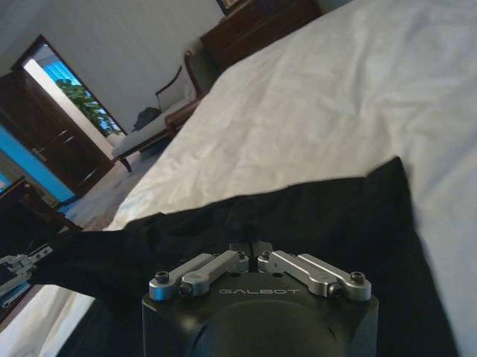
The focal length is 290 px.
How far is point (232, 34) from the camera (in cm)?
294.8
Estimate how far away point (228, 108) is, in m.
0.976
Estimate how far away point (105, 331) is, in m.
0.423
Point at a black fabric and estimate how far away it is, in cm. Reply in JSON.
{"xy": [150, 113], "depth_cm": 404.8}
